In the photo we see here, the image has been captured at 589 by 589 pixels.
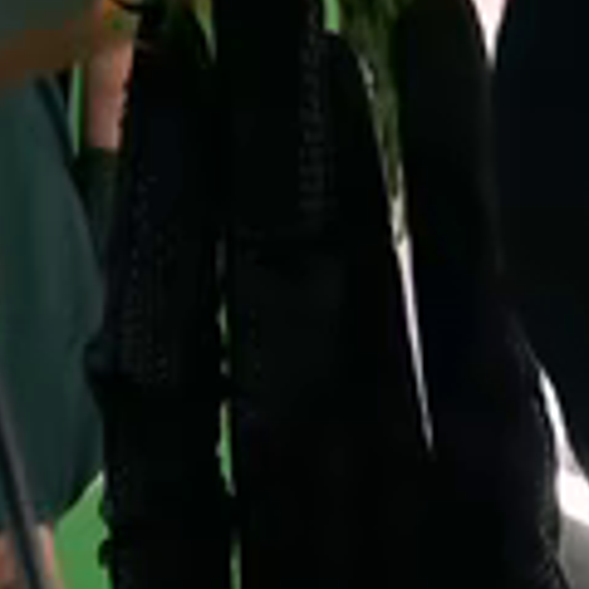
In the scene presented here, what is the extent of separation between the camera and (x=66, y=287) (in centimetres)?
72.5

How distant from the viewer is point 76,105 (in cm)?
75.7

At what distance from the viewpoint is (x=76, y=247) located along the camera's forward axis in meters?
0.736

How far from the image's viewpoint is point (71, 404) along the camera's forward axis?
29.16 inches

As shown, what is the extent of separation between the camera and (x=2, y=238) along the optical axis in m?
0.671

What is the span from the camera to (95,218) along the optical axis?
0.761 metres

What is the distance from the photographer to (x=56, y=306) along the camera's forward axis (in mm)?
716

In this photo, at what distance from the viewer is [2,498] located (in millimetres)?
390
